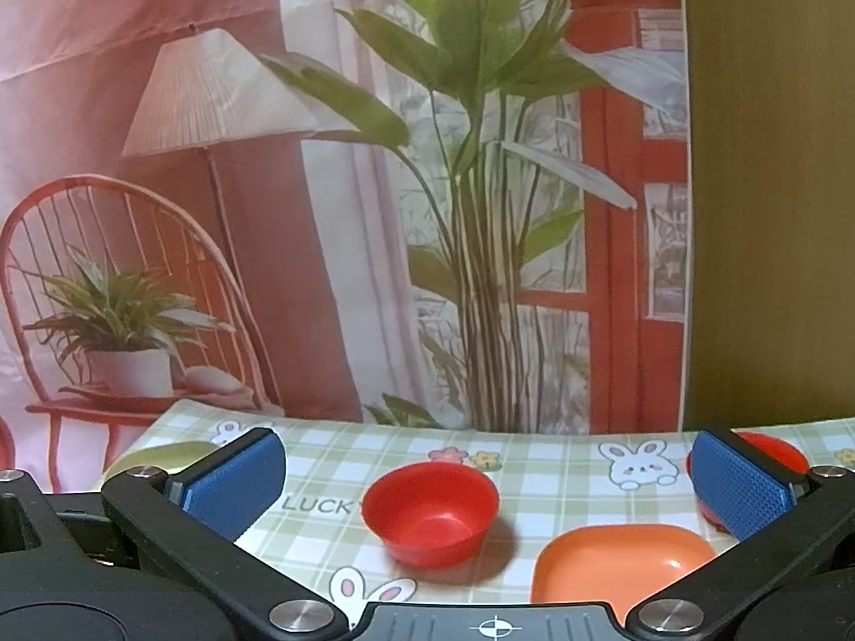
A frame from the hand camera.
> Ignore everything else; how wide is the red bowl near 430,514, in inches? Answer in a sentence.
The red bowl near 430,514 is approximately 4.6 in in width.
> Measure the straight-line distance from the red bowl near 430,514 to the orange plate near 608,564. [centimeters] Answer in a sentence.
The distance from the red bowl near 430,514 to the orange plate near 608,564 is 17.4 cm.
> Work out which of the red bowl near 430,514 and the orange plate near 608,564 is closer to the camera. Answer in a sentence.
Of the red bowl near 430,514 and the orange plate near 608,564, the lower depth value goes to the orange plate.
